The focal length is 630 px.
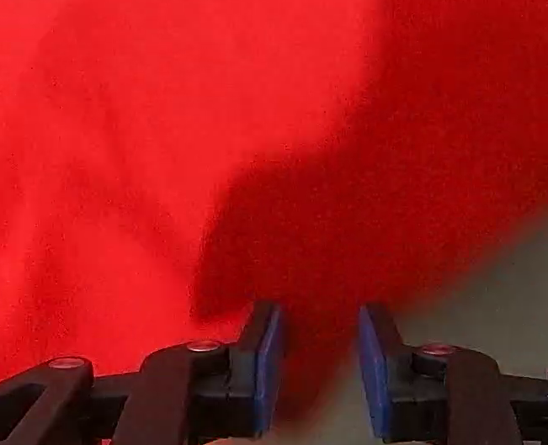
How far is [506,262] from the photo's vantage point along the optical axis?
0.188 metres

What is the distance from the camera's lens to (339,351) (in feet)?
0.582

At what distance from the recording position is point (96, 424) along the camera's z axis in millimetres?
95

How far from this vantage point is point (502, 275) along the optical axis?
188 millimetres

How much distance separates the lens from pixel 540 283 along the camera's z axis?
18.7cm

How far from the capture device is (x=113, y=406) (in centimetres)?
9.5
